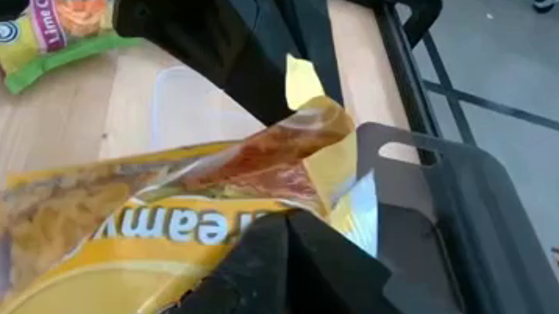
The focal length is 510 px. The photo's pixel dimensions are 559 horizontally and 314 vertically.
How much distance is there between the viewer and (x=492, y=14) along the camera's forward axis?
10.096 feet

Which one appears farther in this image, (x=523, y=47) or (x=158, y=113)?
(x=523, y=47)

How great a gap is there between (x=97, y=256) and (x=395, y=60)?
1.749 feet

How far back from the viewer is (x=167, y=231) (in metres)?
0.11

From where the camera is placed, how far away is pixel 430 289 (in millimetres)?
411

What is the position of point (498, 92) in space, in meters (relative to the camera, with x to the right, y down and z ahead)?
(1.041, -0.308, 2.517)

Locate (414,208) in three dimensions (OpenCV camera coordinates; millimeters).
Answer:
(118, 45, 462)

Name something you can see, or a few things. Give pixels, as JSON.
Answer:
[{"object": "packet", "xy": [200, 267]}]

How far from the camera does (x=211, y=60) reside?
0.15m

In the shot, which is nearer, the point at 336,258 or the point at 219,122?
the point at 336,258

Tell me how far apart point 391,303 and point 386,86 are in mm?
519

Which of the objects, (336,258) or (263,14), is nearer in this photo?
(336,258)

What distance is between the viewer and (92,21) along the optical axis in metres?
0.38

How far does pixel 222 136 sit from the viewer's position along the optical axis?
418 mm

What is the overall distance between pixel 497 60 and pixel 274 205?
113.65 inches

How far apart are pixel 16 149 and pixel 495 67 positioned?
2.69 m

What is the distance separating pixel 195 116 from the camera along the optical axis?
41.9 centimetres

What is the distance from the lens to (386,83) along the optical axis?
571mm
